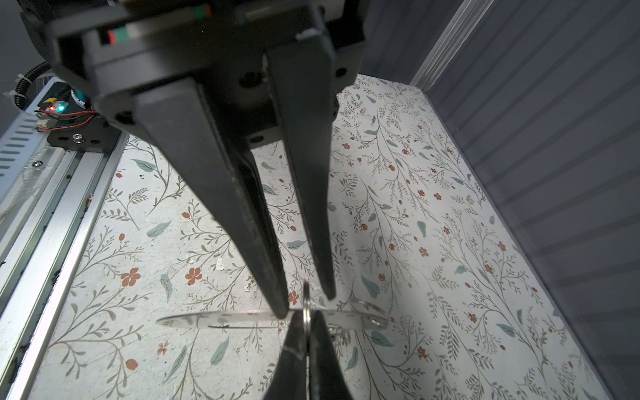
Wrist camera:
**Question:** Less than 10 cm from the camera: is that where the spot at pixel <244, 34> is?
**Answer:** yes

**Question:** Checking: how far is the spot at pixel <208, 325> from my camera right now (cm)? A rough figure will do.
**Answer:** Roughly 25 cm from the viewpoint.

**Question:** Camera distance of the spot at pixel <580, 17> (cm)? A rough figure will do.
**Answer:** 44 cm from the camera.

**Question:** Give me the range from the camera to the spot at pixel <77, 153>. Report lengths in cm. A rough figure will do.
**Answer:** Its depth is about 30 cm.

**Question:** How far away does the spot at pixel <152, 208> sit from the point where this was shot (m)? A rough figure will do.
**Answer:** Looks like 0.29 m.

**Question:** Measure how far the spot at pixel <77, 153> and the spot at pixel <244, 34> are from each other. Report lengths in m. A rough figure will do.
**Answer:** Around 0.39 m, point to point.

